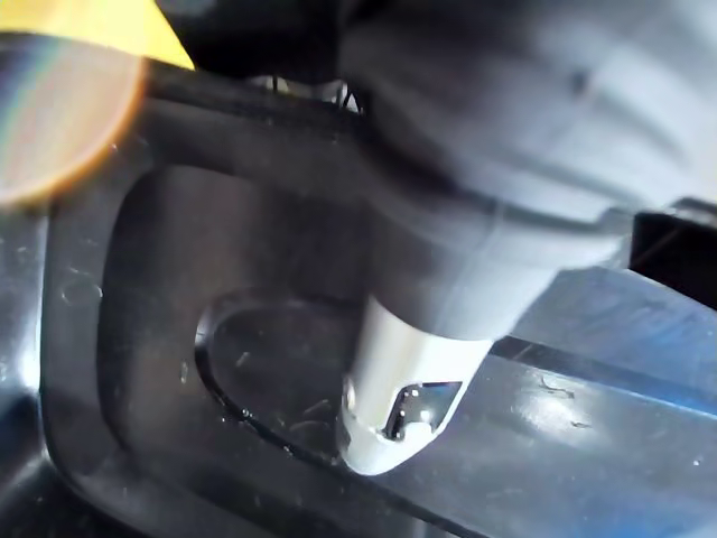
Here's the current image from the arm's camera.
camera-to-spot at pixel (148, 166) distance:
19.3 cm.
the spot at pixel (63, 175) z-depth:
20.0 cm.
viewer distance to the spot at pixel (439, 120):
6.5 cm.
lens-to-spot at pixel (390, 82) distance:
6.4 cm.
sensor-to-spot at pixel (177, 168) distance:
18.2 cm.
the spot at pixel (640, 81) depth estimate:
6.3 cm.
